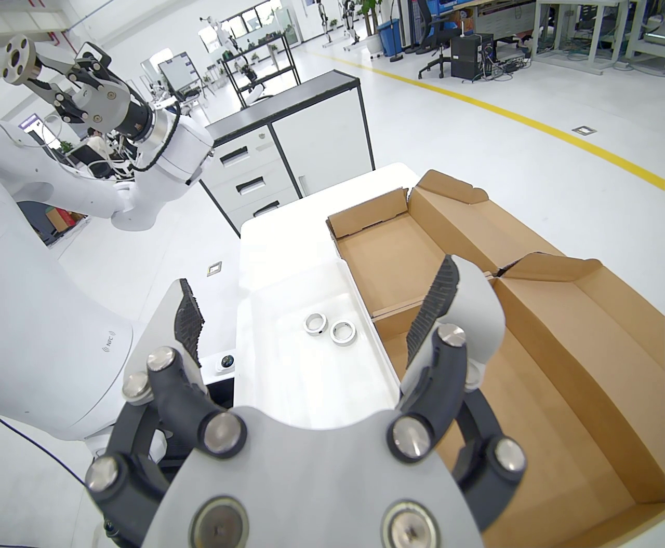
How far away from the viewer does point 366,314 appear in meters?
0.384

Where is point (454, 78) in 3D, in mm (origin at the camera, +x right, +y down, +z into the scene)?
(1732, -2389, 3057)

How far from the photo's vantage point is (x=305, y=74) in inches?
176.65

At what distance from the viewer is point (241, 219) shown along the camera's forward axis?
1196 millimetres

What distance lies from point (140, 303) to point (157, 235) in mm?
1021

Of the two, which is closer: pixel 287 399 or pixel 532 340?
pixel 532 340

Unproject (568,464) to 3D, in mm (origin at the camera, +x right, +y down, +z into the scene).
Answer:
(300, 242, 263)

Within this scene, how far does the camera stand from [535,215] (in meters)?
1.365

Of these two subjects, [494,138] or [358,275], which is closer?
[358,275]

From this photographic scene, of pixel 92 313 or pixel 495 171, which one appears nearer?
pixel 92 313

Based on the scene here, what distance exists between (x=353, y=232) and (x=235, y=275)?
1366mm

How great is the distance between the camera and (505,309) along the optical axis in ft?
1.268

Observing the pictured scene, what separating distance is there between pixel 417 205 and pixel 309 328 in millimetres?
392

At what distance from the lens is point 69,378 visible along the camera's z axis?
35.1 cm

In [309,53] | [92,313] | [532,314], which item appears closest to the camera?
[532,314]

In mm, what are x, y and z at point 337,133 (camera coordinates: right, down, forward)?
(68, -526, 1001)

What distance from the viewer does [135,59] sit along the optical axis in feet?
16.595

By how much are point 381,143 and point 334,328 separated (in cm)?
251.3

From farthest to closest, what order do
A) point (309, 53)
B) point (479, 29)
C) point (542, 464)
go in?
1. point (309, 53)
2. point (479, 29)
3. point (542, 464)

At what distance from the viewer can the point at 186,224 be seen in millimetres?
2635

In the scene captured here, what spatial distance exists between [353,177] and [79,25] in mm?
7603

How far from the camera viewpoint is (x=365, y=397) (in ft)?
1.285

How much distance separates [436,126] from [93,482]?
9.716ft
